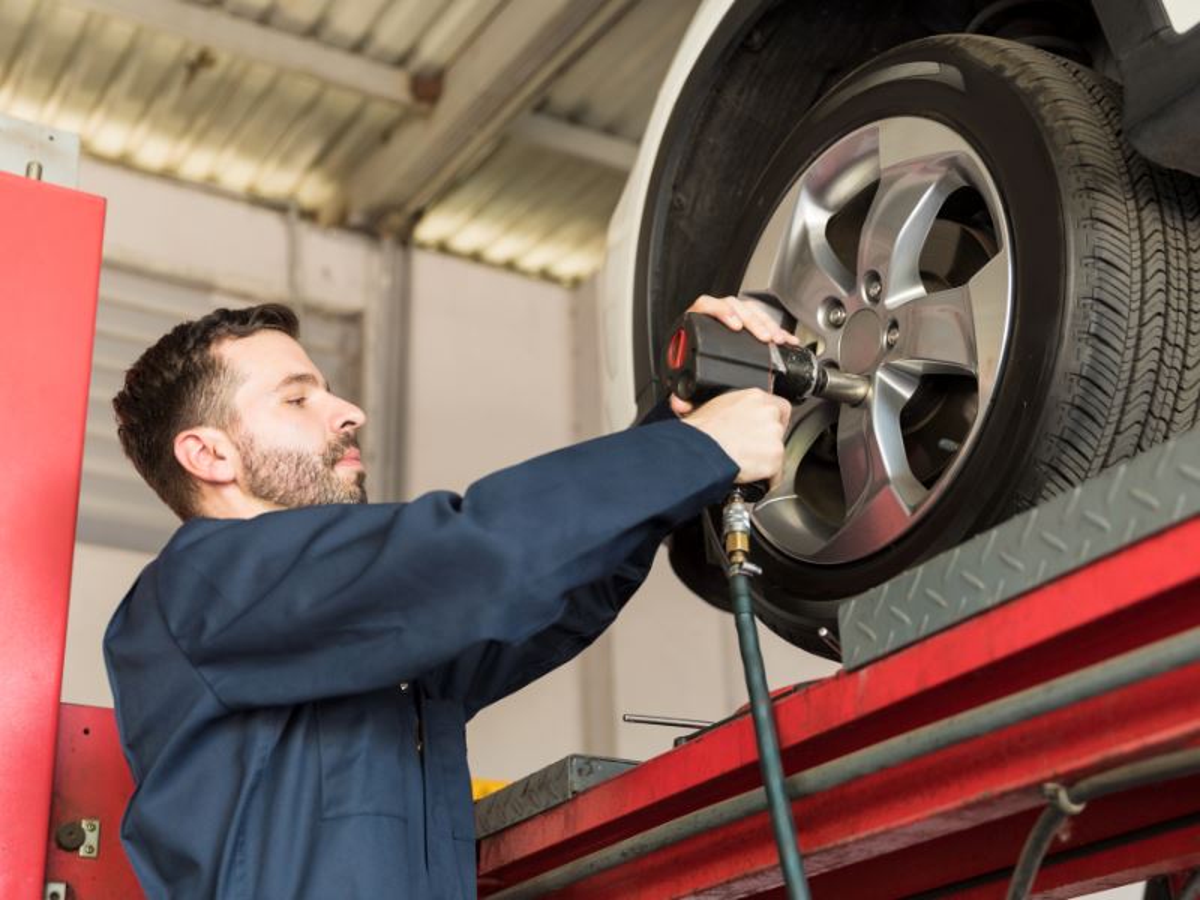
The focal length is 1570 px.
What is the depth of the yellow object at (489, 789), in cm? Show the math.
Endpoints: (473, 799), (509, 782)
Physical size: about 5.9 cm
Apparent size = sqrt((509 - 473)^2 + (799 - 782)^2) = 40 px
Distance from the camera = focal length * physical size / apparent size = 1570 * 5.9 / 40 = 231.6 cm
